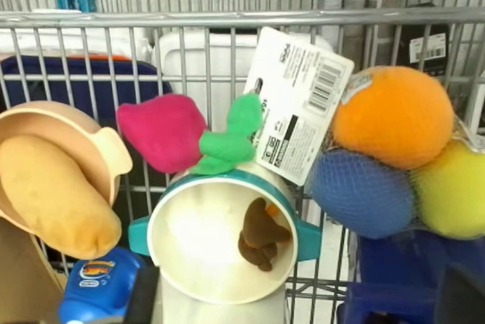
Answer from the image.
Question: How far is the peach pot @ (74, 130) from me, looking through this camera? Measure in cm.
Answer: The peach pot @ (74, 130) lies at roughly 41.2 centimeters from the camera.

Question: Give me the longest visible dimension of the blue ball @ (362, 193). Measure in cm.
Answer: Based on the photo, the length of the blue ball @ (362, 193) is estimated at 8.5 centimeters.

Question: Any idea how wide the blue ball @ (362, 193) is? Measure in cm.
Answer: The real width of the blue ball @ (362, 193) is roughly 5.6 centimeters.

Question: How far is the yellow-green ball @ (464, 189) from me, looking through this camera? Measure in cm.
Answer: The estimated depth of the yellow-green ball @ (464, 189) from the camera is 36.7 centimeters.

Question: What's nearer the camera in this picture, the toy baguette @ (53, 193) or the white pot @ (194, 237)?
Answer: Of the toy baguette @ (53, 193) and the white pot @ (194, 237), nearest the camera position is the toy baguette.

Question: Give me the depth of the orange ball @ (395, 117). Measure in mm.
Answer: Looking through the camera, the orange ball @ (395, 117) is about 343 millimeters away.

